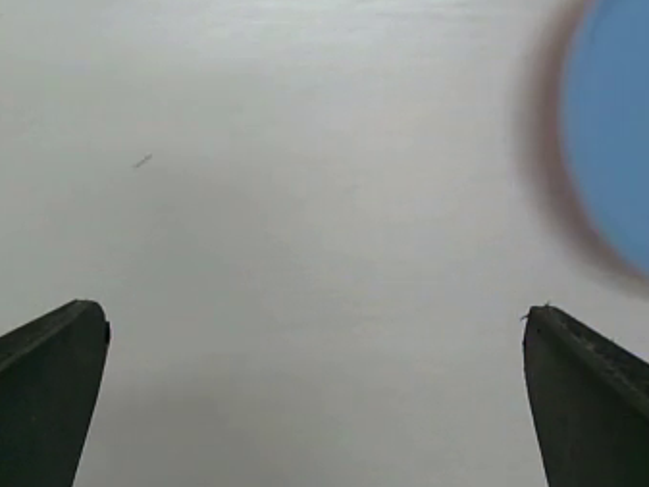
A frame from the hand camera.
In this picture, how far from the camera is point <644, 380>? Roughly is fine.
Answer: 10 cm
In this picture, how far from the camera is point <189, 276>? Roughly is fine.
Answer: 40 cm
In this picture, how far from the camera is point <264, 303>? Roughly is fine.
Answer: 41 cm
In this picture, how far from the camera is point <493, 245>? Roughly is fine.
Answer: 42 cm
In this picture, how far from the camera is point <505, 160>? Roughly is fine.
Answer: 41 cm
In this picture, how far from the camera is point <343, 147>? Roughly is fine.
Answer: 40 cm
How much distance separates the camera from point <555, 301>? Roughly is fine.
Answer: 43 cm
